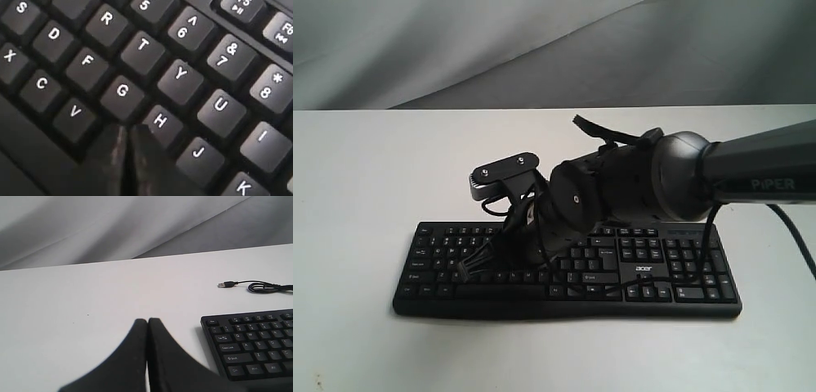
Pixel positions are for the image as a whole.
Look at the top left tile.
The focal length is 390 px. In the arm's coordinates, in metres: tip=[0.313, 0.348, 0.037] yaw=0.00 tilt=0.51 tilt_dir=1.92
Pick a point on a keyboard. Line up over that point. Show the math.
Keyboard: pixel (108, 17)
Going straight down, the gripper lands at: (139, 162)
Error right in the image: about -0.014 m
Error up in the image: about 0.057 m
Image right, in the arm's axes = (cos(yaw), sin(yaw)) = (cos(0.00), sin(0.00)) = (1.000, 0.000)
Image up, in the arm's axes = (-sin(yaw), cos(yaw)) = (0.000, 1.000)
Move = error right * image right + error up * image up = -0.014 * (1.000, 0.000) + 0.057 * (0.000, 1.000) = (-0.014, 0.057) m
New position = tip + move = (0.313, 0.348) + (-0.014, 0.057) = (0.299, 0.405) m
Length of the move = sqrt((-0.014)^2 + 0.057^2) = 0.059 m
Lined up to begin with (within 0.02 m)? 0.059 >= 0.02, so no
